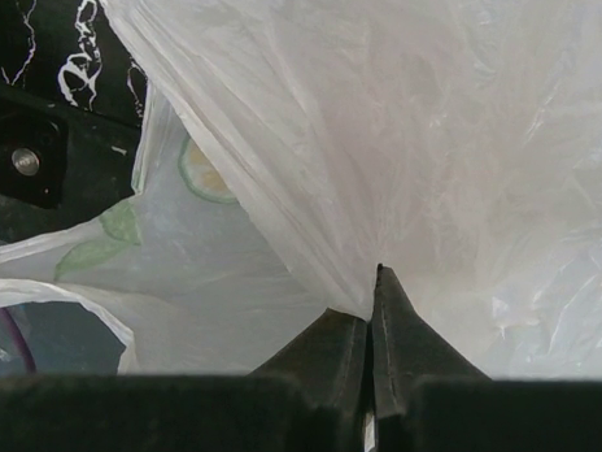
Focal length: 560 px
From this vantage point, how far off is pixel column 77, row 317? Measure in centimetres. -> 47.9 centimetres
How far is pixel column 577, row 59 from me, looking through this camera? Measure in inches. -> 9.6 inches
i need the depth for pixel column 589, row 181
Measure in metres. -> 0.237 metres
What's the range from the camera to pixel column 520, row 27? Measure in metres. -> 0.242 metres
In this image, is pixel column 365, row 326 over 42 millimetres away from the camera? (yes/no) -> Yes
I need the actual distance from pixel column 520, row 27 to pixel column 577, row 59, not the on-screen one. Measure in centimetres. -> 3.1 centimetres
